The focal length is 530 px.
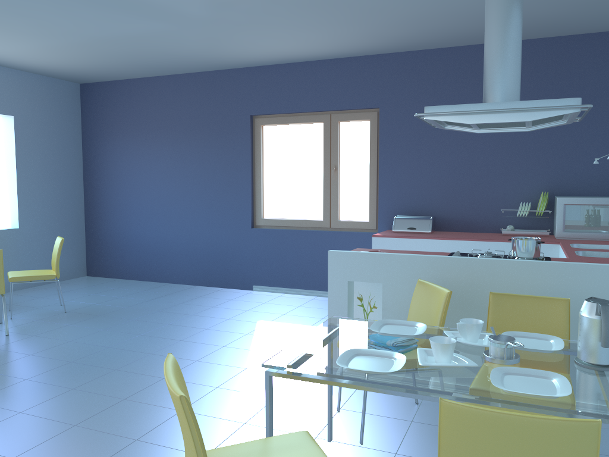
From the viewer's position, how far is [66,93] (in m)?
6.60

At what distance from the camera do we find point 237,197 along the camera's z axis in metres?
6.00

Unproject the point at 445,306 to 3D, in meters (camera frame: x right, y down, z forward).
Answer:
(0.67, 0.37, 2.52)

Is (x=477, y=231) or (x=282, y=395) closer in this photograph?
(x=282, y=395)

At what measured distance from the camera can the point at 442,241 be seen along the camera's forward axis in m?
4.56

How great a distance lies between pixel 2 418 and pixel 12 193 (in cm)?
399

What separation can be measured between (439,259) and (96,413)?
2048mm

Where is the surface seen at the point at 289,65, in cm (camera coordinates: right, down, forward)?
(-16, -174, 563)

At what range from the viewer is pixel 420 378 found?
1.68 metres

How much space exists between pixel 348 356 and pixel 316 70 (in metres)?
4.22

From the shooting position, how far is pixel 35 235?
6.24m

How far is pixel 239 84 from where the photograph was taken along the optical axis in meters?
5.88

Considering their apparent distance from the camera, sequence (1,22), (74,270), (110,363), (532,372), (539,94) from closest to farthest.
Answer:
(532,372) < (110,363) < (1,22) < (539,94) < (74,270)

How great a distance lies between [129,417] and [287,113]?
12.5 feet

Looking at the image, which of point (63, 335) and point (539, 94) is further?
point (539, 94)

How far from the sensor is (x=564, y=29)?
4417 millimetres

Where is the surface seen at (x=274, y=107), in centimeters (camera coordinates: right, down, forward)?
(-33, -132, 574)

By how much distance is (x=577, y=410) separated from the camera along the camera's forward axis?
1.45 m

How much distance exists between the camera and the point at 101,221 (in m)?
6.82

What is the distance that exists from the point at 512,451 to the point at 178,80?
5.81m

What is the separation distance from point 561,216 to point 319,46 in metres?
2.62

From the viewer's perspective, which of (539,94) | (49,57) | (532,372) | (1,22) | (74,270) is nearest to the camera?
(532,372)

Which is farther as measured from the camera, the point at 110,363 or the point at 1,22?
the point at 1,22
